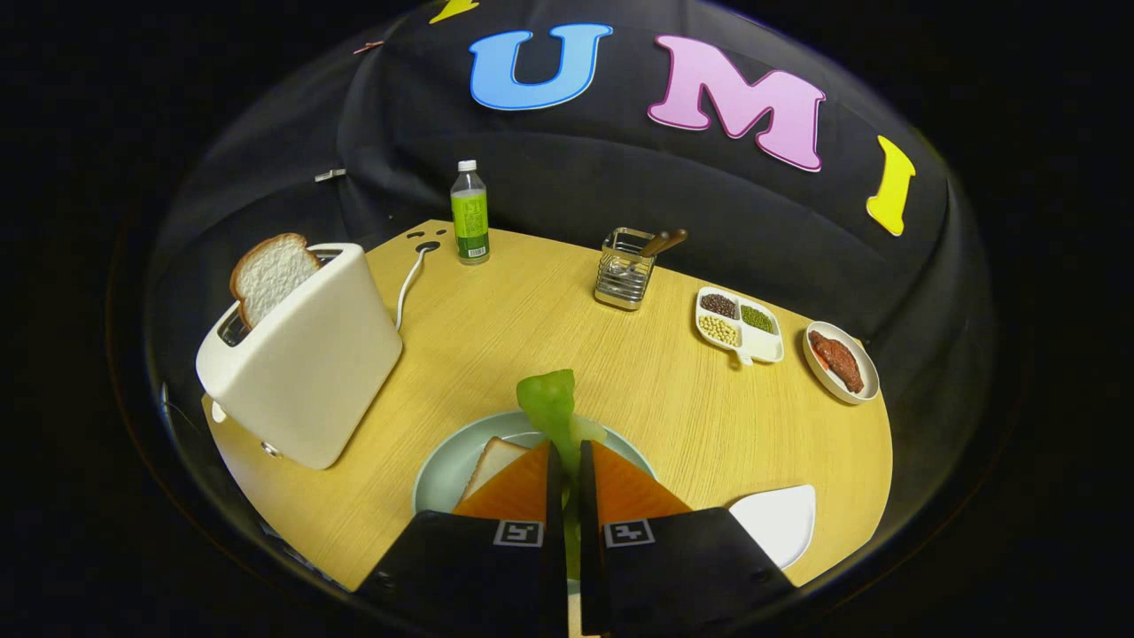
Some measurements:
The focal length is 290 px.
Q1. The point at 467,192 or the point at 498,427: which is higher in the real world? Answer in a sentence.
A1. It's the point at 467,192.

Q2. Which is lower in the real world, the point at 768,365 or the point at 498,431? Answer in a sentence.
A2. It's the point at 768,365.

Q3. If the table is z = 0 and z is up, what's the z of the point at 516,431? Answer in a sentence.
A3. It's 1.9 cm up.

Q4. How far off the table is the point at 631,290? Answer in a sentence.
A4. It's 4.2 cm up.

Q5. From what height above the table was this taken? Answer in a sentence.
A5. The camera is at 25.4 cm.

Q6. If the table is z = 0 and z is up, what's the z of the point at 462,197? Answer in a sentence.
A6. It's 14.8 cm up.

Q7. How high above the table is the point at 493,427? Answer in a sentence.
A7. Its height is 2.7 cm.

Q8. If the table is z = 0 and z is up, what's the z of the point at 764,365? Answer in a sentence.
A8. Its height is 0.0 cm.

